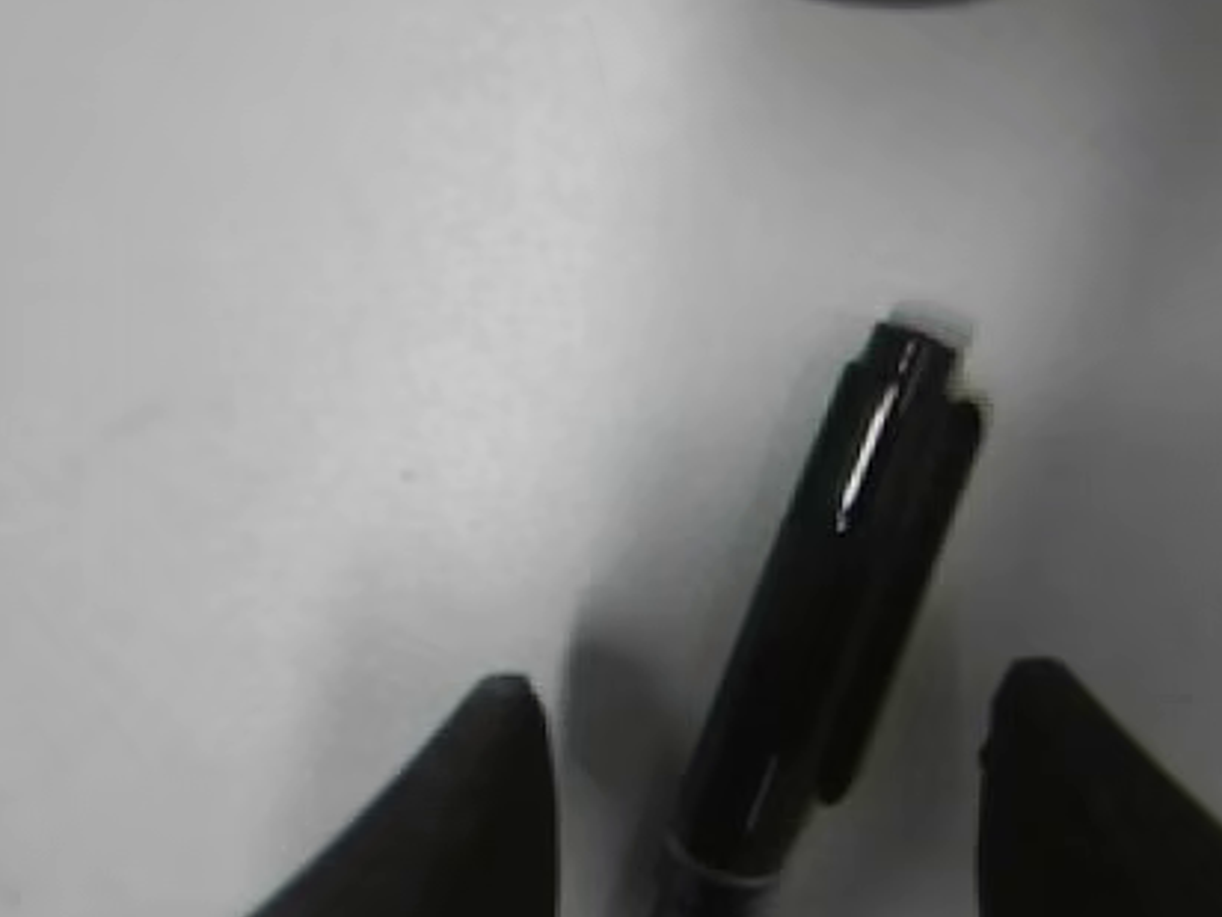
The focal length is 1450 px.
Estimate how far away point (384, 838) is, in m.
0.09
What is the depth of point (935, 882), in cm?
13.6
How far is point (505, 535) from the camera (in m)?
0.13
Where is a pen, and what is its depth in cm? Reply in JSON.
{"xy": [775, 716], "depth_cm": 12.5}
